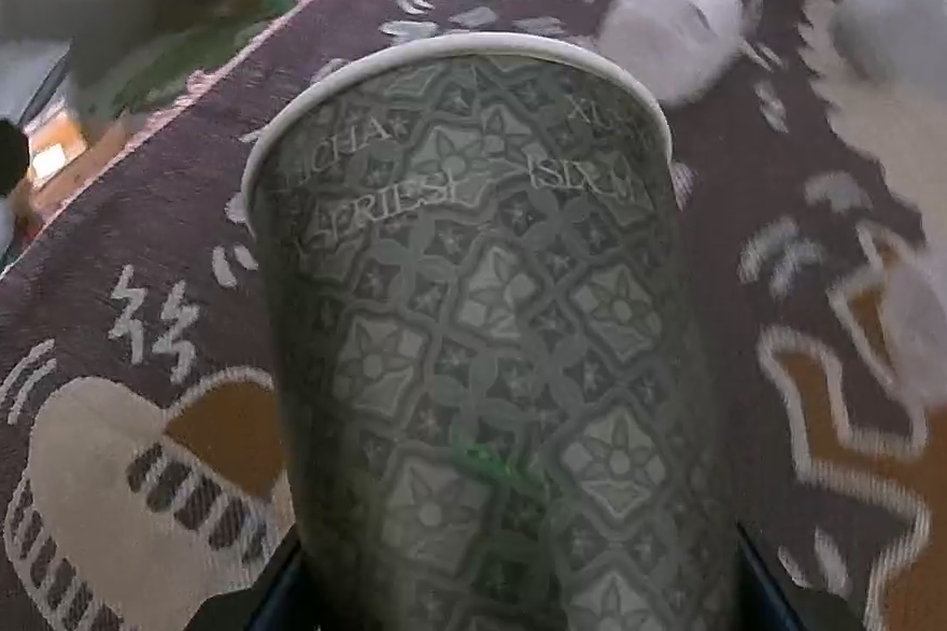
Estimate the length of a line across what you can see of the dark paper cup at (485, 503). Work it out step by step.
Actual size ≈ 6.1 cm
Edges: (301, 533), (721, 466)
Size in pixels = √((721 − 301)² + (533 − 466)²) = 425 px
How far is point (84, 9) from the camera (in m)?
1.932
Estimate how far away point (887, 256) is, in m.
0.270
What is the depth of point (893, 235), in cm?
27.8
